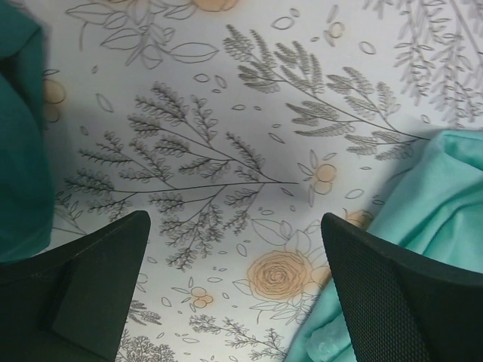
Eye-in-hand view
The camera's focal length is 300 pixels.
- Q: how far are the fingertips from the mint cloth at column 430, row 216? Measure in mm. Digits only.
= 105
